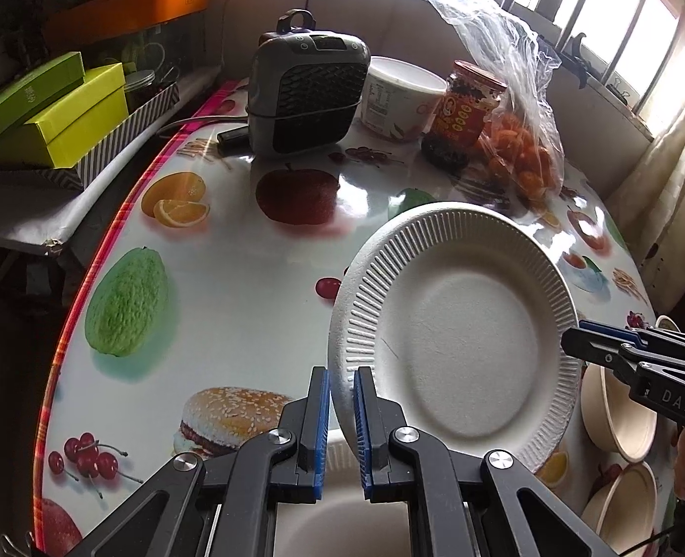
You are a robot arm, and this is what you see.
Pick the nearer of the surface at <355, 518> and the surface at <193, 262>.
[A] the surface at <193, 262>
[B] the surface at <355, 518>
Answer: B
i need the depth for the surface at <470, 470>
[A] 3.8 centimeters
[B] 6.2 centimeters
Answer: B
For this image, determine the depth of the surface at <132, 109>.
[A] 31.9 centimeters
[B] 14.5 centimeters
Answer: A
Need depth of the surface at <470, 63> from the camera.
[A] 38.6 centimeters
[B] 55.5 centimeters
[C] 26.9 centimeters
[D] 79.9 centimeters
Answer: C
